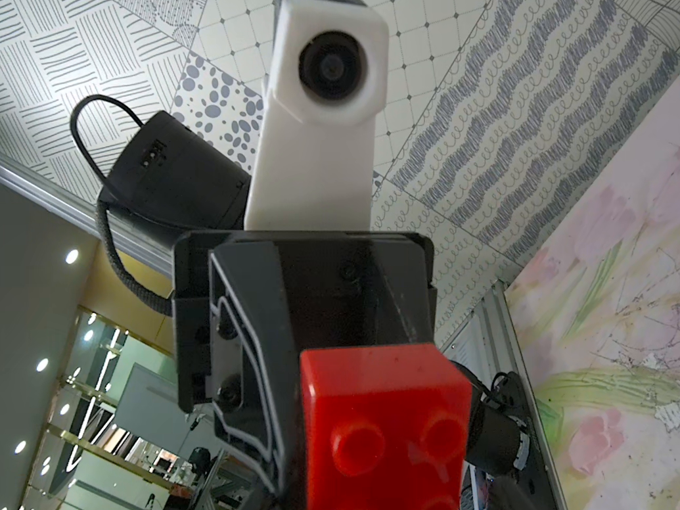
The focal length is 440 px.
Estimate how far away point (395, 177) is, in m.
0.696
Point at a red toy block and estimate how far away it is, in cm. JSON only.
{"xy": [385, 396], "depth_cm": 7.9}
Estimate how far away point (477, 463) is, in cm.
47.9
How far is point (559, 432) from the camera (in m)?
0.461
